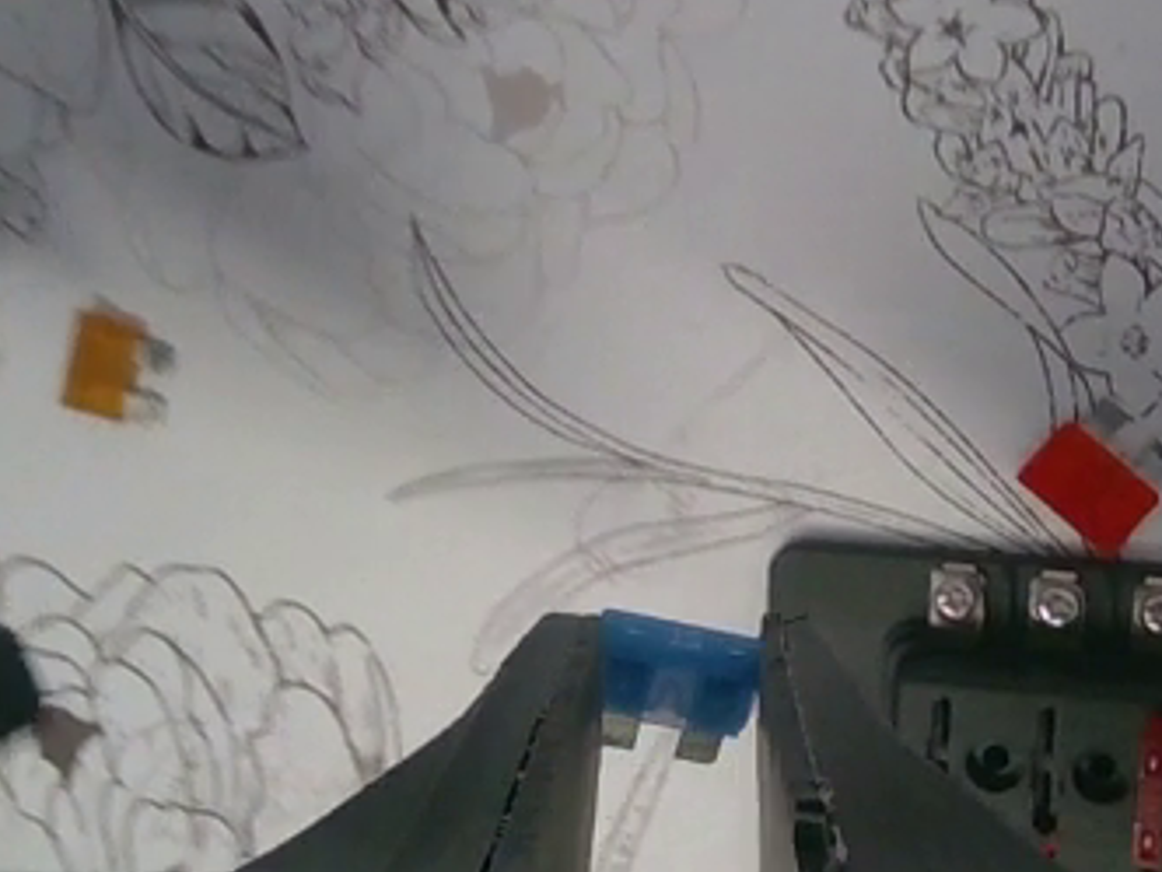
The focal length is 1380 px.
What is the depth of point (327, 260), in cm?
24.2
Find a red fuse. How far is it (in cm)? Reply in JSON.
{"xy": [1097, 488], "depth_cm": 20.9}
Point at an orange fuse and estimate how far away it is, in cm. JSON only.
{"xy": [110, 358], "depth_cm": 25.6}
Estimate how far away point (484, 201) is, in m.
0.232
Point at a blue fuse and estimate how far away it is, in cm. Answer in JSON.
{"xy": [677, 674], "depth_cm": 14.8}
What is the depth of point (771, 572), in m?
0.223
